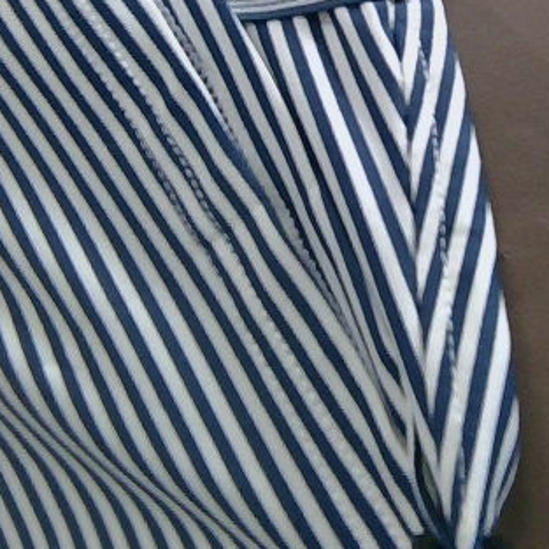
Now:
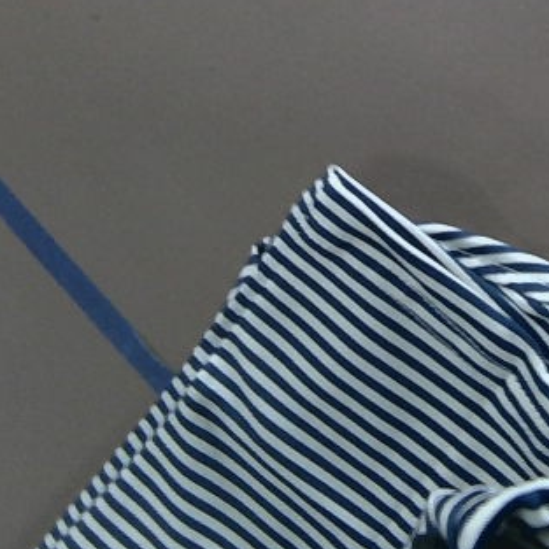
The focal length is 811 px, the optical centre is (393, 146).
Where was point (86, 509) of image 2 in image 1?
out of view
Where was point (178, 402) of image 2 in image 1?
out of view
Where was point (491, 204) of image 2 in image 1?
out of view
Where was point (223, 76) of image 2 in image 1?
out of view
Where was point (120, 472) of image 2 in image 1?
out of view
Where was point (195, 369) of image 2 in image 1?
out of view
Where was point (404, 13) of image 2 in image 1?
out of view
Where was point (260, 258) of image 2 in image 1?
out of view
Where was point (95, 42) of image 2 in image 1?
out of view
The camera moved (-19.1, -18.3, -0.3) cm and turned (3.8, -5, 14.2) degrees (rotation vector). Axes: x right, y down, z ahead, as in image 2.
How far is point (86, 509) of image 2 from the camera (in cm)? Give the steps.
In image 1: out of view, so can't triangulate
Depth by eye ≈ 27.6 cm
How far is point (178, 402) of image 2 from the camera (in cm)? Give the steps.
In image 1: out of view, so can't triangulate
Depth by eye ≈ 26.9 cm
